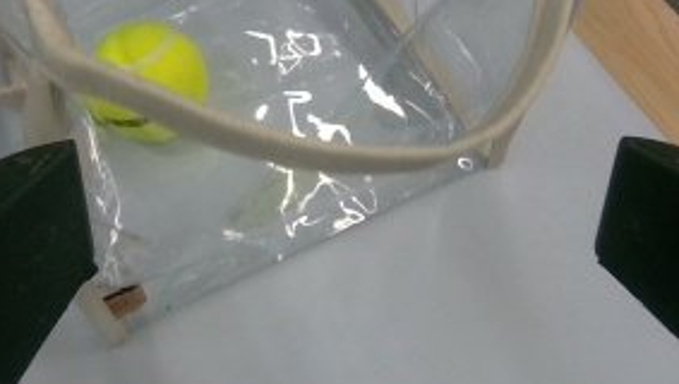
distance from camera to the ball at [169, 58] (inches): 11
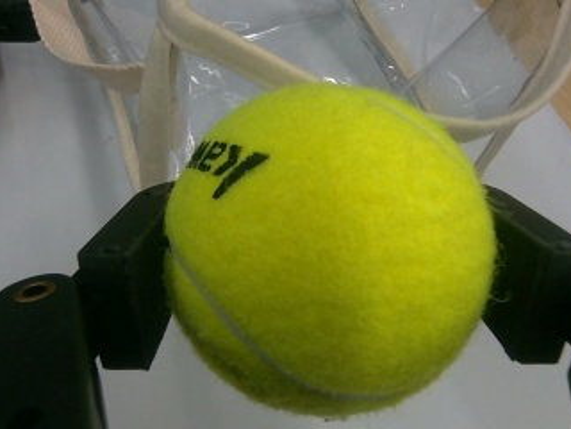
distance from camera to the tennis ball at [331, 245] (inches): 2
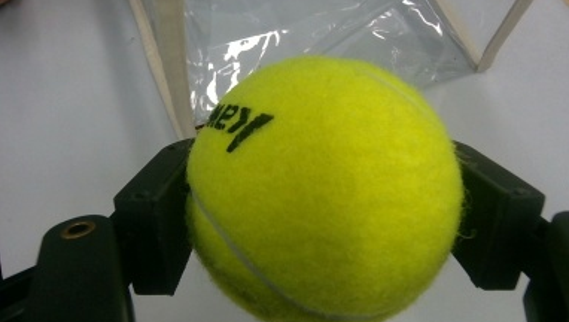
distance from camera to the spot at [516, 200] (inches): 3
